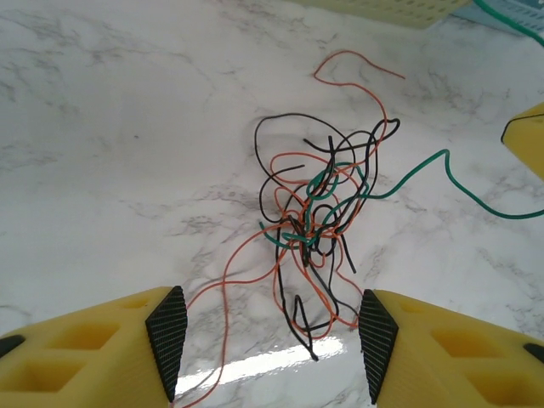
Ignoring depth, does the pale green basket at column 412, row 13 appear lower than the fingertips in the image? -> No.
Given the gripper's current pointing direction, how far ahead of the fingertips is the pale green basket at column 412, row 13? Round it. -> 34 centimetres.
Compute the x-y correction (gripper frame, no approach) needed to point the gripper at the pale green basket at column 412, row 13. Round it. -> Right: 14 centimetres, then up: 8 centimetres.
